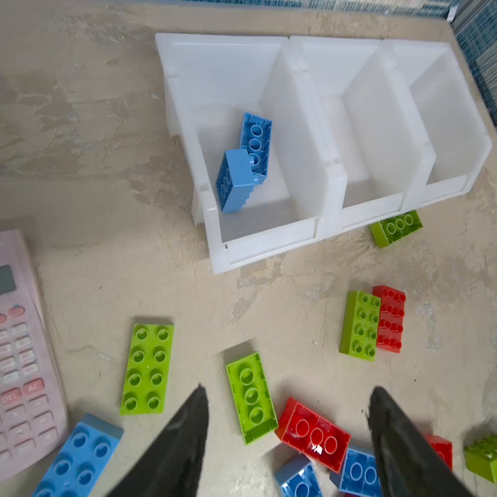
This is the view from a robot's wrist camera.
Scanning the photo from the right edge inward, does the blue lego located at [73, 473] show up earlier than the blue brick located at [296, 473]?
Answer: no
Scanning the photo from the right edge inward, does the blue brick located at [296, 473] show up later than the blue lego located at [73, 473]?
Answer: no
